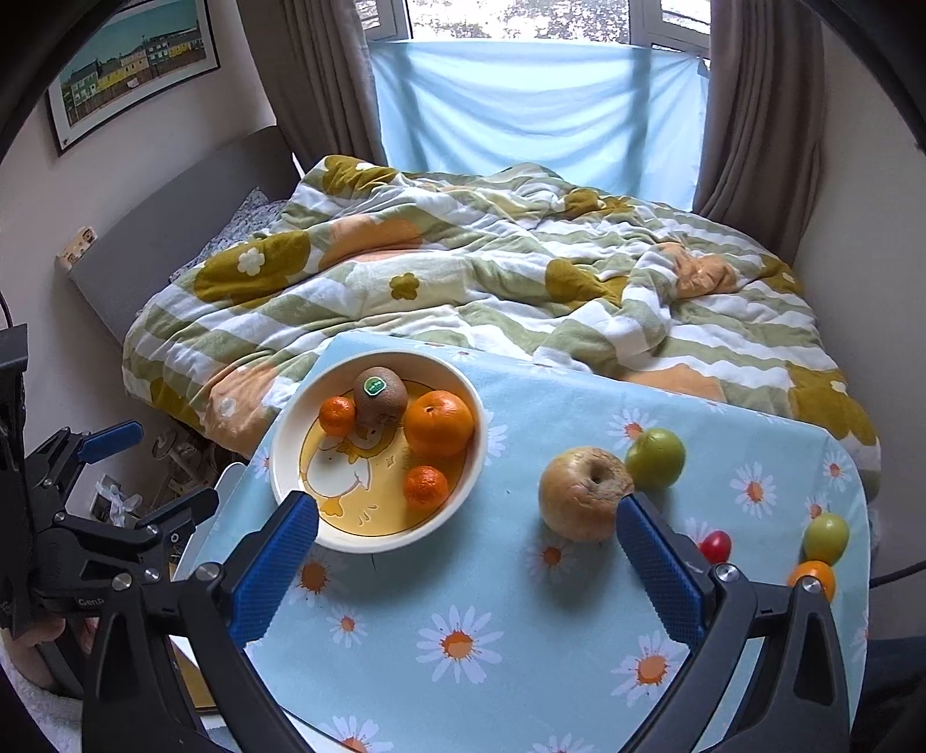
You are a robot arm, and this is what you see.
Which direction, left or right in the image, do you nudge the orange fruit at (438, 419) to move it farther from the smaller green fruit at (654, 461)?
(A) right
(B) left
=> B
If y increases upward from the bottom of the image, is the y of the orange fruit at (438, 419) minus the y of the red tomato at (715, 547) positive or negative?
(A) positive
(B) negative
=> A
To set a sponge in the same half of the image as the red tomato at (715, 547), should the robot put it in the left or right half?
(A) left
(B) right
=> B
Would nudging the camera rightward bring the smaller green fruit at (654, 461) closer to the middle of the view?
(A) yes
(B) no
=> A
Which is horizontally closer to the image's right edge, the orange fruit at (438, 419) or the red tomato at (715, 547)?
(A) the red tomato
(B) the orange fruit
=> A
